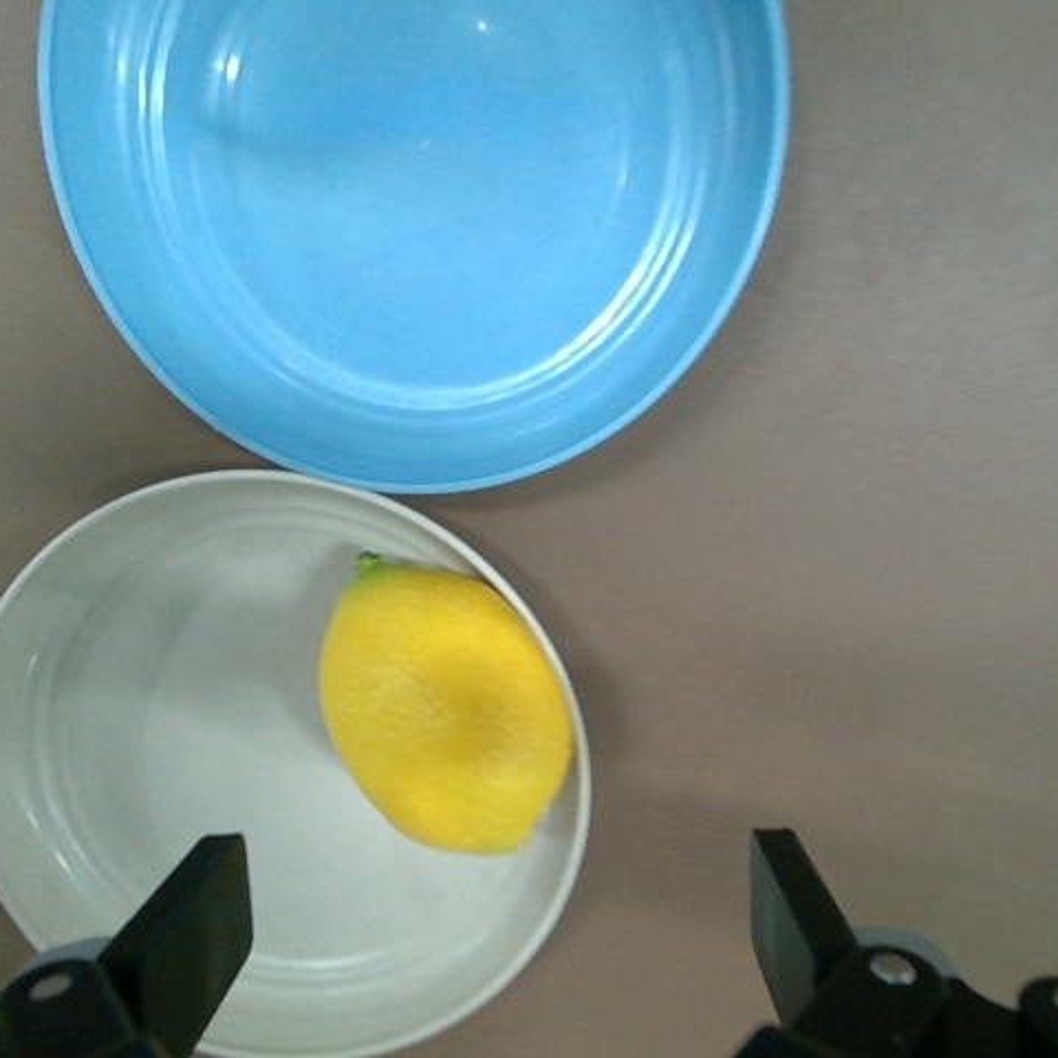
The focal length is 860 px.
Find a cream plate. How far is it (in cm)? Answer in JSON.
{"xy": [135, 706], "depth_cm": 27.0}
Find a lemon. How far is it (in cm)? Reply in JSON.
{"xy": [444, 706], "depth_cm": 21.8}
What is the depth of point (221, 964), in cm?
13.7
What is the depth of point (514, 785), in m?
0.226
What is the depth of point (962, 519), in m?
0.255
